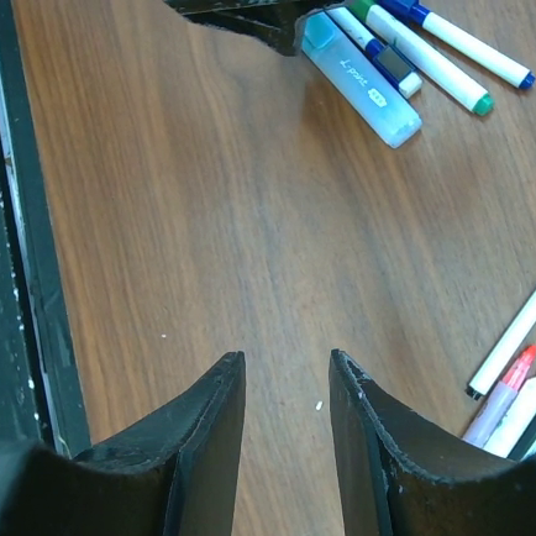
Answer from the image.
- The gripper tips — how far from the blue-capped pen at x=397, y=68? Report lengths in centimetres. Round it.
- 21 centimetres
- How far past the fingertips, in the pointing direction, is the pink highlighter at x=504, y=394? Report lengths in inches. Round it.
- 2 inches
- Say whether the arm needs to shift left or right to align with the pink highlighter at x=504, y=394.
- Right
